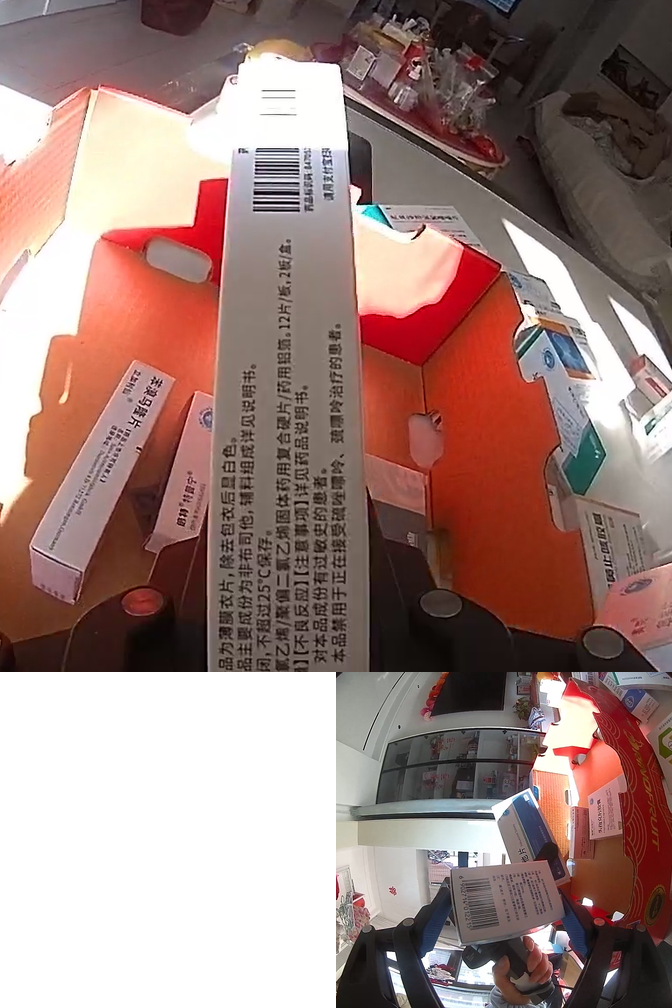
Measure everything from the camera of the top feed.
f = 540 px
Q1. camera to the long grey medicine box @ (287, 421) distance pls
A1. 8.1 cm

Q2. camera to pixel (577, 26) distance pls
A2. 485.3 cm

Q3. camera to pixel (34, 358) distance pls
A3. 22.1 cm

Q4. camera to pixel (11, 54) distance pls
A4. 147.3 cm

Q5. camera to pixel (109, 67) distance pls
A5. 170.9 cm

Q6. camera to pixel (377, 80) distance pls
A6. 151.7 cm

